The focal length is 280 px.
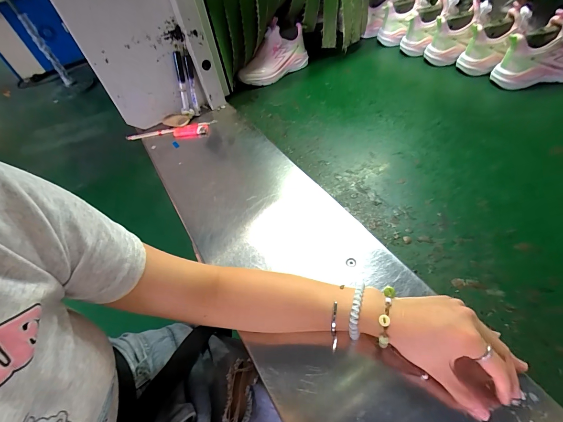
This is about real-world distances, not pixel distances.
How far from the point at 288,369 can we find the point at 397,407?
0.118 meters

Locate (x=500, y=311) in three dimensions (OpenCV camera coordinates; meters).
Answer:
(0.279, 0.129, 0.361)

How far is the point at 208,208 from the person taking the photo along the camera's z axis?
498 mm

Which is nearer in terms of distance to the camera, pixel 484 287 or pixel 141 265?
pixel 141 265

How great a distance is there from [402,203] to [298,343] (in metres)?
0.291

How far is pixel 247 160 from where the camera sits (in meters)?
0.579

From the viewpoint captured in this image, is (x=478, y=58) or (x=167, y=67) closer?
(x=167, y=67)

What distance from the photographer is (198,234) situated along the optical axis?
1.557 ft

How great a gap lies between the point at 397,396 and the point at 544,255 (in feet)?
0.996

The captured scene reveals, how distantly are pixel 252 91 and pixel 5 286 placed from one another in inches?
28.11

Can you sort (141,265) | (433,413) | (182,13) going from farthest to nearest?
(182,13) → (433,413) → (141,265)

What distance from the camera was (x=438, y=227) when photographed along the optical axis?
0.452 meters

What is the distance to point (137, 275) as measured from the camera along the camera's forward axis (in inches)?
9.90

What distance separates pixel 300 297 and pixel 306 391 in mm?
100

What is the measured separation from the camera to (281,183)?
511mm

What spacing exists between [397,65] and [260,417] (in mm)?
943

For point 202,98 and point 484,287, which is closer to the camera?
point 484,287

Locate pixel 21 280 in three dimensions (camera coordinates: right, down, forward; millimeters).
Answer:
(-167, 45, 181)

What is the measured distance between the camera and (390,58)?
34.37 inches

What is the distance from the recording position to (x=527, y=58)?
65.2cm

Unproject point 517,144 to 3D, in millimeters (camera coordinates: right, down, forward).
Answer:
(464, -131, 556)

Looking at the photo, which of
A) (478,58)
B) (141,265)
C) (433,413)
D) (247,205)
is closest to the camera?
(141,265)

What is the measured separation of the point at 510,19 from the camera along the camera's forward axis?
705mm
